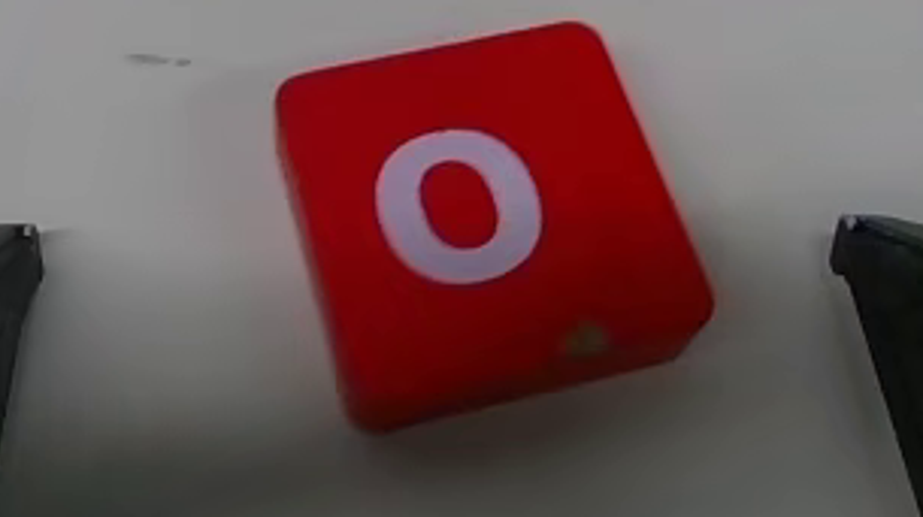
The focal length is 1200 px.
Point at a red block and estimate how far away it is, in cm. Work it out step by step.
Location: (494, 234)
Opposite edges: (311, 260), (660, 172)
Span in pixels = √((660 − 311)² + (260 − 172)²) = 360 px
Actual span ≈ 3.2 cm
Depth = focal length × actual span ÷ span in pixels = 1200 × 3.2 ÷ 360 = 10.7 cm
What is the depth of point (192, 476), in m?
0.102
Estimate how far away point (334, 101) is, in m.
0.108
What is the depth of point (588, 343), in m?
0.100
